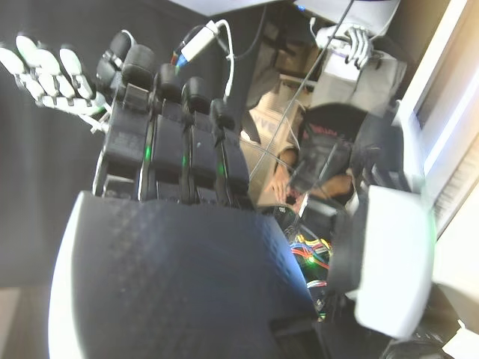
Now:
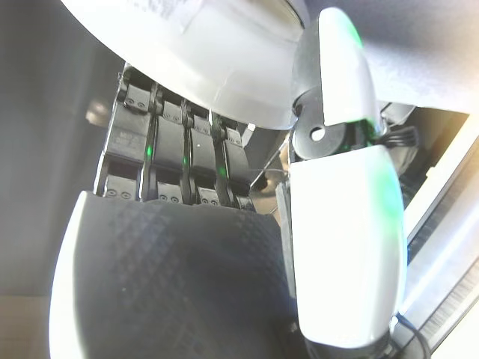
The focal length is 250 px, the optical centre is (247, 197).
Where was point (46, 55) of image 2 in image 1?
out of view
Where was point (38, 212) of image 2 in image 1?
[24, 200]
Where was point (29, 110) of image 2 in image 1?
out of view
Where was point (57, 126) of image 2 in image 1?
[13, 107]
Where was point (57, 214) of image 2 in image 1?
[43, 199]
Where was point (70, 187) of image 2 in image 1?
[48, 169]
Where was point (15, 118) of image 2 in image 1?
out of view
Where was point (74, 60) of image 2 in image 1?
[7, 27]
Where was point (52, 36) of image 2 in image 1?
out of view
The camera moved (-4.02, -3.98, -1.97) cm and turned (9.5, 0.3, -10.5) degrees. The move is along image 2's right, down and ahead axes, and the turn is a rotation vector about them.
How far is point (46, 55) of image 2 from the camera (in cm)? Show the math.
Match in image 1: out of view, so can't triangulate
Estimated depth ~ 60.6 cm
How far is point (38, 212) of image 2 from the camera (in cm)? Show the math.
Match in image 1: (24, 200)
Lens distortion: too large to triangulate
Estimated depth ~ 74.8 cm
